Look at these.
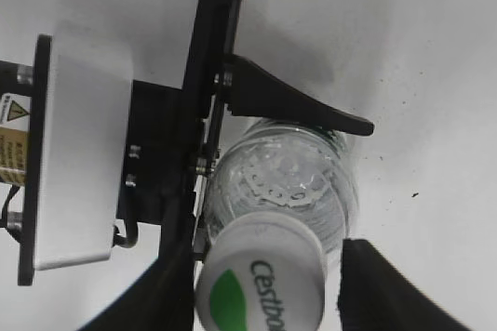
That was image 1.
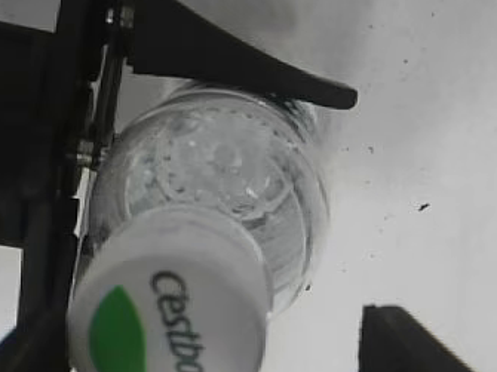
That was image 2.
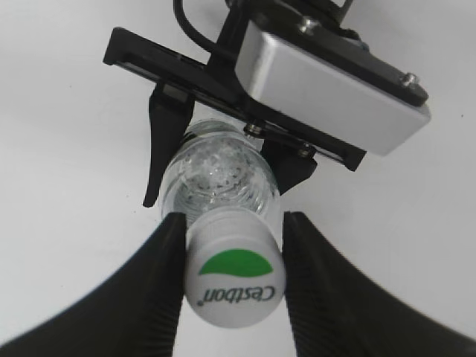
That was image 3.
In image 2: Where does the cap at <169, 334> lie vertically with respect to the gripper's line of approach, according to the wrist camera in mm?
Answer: 9 millimetres up
